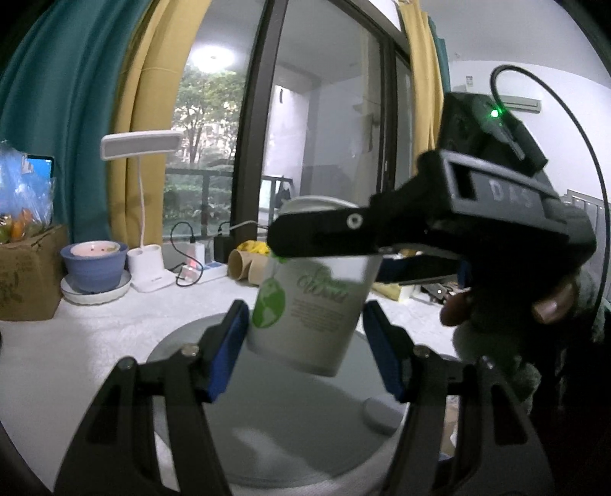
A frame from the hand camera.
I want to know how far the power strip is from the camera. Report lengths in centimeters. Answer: 51.2
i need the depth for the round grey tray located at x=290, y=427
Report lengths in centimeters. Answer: 16.9
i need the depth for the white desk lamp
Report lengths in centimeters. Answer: 43.2
